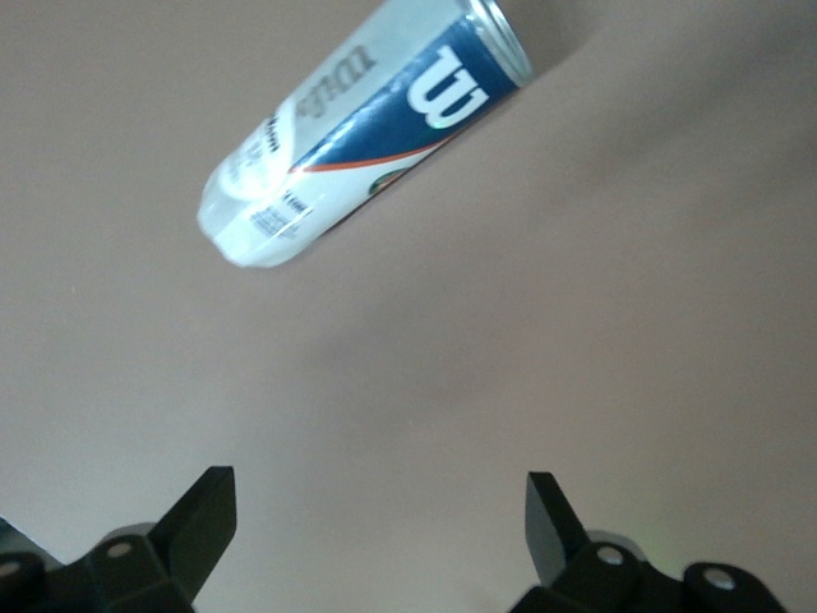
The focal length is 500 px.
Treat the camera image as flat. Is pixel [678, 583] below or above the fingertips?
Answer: below
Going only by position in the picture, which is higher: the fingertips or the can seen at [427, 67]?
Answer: the can seen at [427, 67]
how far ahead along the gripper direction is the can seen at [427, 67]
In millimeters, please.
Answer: 77 mm
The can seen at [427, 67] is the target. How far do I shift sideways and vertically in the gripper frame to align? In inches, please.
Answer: 0.7 in to the right and 6.6 in up
